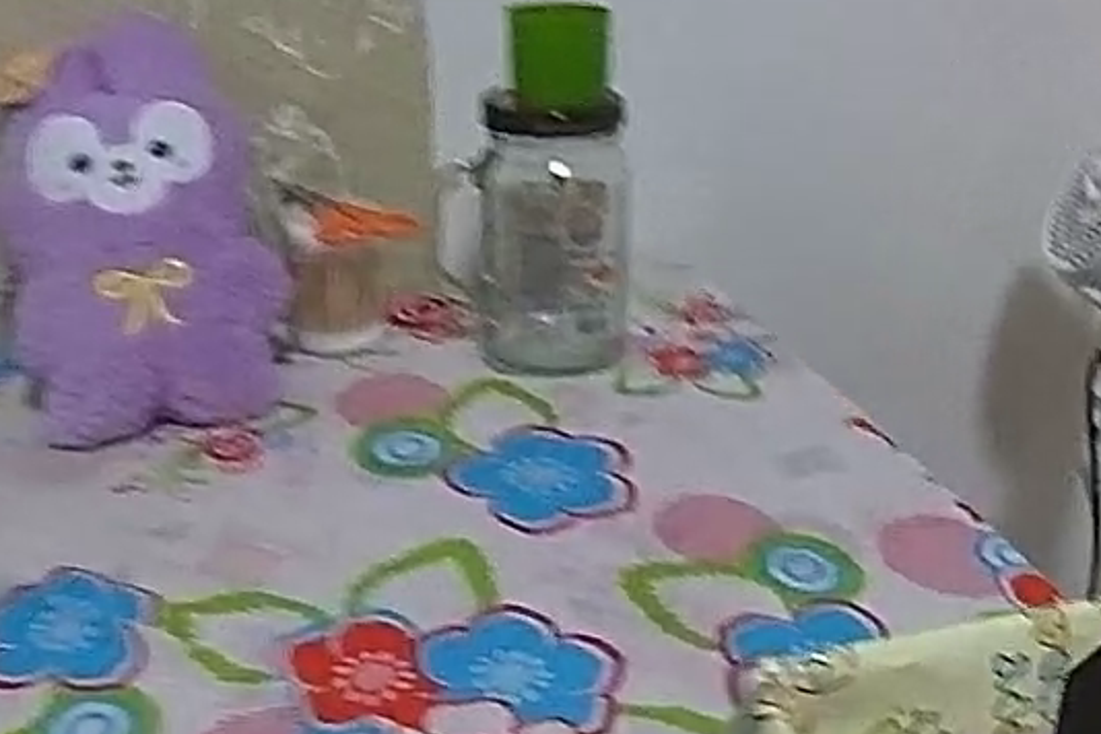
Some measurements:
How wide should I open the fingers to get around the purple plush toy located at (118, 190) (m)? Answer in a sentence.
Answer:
In reality, the purple plush toy located at (118, 190) is 0.126 meters wide.
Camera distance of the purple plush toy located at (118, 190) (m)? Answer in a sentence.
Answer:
The range from the camera to the purple plush toy located at (118, 190) is 0.596 meters.
